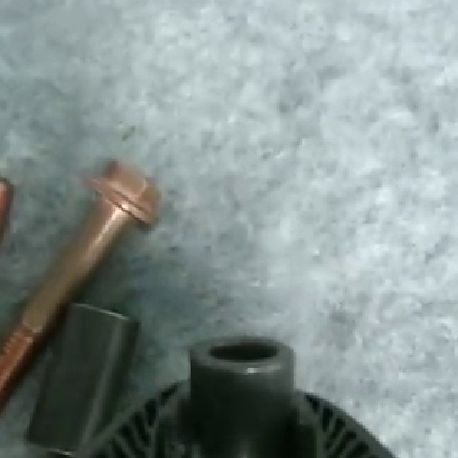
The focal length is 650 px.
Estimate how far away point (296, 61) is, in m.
0.171
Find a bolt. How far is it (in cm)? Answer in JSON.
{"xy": [131, 197], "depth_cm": 15.4}
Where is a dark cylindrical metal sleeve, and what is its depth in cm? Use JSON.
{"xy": [241, 376], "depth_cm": 10.9}
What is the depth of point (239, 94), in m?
0.170
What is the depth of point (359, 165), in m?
0.164
